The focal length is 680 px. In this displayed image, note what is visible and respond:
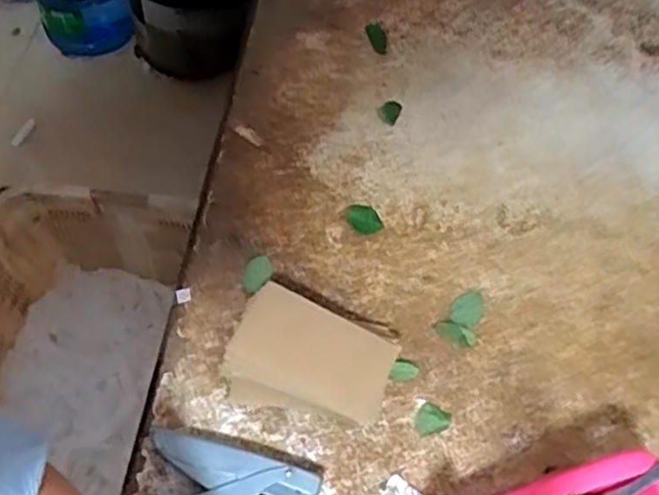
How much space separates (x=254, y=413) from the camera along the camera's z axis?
2.050 ft

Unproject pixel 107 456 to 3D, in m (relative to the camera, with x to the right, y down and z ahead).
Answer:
(-0.402, 0.379, 1.216)

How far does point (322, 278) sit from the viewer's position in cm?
69.8

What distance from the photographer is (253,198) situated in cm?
72.6

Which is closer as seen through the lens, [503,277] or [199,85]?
[503,277]

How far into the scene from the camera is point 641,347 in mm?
695

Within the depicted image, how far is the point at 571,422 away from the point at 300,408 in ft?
0.82

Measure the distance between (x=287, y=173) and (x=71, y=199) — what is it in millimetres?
632

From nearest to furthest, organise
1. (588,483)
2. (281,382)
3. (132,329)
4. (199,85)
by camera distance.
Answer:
1. (588,483)
2. (281,382)
3. (132,329)
4. (199,85)

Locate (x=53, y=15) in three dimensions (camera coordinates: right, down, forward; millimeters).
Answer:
(-659, -555, 1588)

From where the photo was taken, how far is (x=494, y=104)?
830 millimetres

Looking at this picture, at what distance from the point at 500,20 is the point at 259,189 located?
413 millimetres

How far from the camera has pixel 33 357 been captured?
1.27 meters

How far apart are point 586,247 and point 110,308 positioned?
92.8 cm

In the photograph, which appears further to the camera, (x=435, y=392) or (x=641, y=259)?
(x=641, y=259)

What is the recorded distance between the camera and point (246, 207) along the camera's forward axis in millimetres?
722

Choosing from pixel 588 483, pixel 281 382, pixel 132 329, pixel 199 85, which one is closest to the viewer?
pixel 588 483

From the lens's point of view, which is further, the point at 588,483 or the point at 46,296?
the point at 46,296

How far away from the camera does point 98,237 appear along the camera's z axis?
1.31 m

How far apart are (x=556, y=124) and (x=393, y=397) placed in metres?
0.39

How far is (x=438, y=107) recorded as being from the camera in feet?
2.66

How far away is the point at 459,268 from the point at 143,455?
36.1 cm

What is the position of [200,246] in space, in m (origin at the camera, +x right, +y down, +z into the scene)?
(-0.132, -0.001, 0.691)
